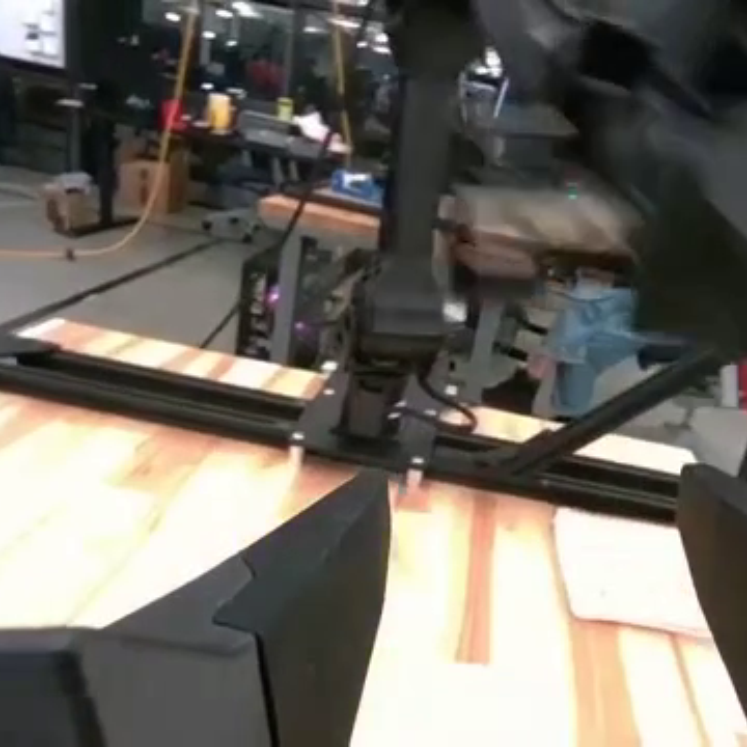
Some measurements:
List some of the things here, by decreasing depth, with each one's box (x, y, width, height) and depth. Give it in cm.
- cardboard box: [118, 151, 71, 65]; 451.7 cm
- cardboard box: [44, 183, 54, 49]; 409.8 cm
- yellow cup: [208, 93, 24, 40]; 405.1 cm
- white cloth: [554, 508, 156, 129]; 52.6 cm

